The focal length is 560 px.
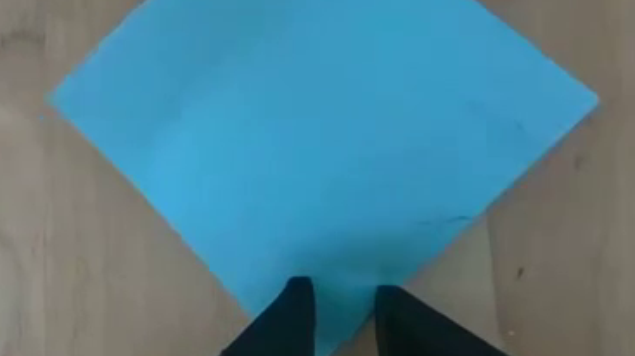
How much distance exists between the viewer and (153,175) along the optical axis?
0.108 meters

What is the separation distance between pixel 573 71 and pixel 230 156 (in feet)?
0.212

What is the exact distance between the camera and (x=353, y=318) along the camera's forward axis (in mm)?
101

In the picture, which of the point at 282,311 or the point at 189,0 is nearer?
the point at 282,311

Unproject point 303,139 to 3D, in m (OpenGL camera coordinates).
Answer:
(-0.003, 0.007, -0.106)

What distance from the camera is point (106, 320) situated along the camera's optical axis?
0.104m

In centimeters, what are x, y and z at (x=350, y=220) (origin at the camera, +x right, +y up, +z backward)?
(0.6, -0.8, -10.4)

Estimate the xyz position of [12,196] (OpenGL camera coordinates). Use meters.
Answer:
(-0.061, -0.004, -0.110)

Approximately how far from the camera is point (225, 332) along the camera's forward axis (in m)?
0.102

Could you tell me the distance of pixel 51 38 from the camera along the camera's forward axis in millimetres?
115

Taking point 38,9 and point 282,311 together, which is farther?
point 38,9

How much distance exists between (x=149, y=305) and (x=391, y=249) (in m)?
0.047

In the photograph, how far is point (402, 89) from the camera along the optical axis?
106mm

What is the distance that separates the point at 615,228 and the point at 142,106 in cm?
9.0

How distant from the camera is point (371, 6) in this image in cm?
10.8

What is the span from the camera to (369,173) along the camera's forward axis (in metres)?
0.104

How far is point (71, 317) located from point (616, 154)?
10.5 centimetres

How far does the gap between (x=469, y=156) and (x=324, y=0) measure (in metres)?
0.040

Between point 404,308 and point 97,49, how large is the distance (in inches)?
3.06

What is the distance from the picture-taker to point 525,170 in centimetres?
10.2
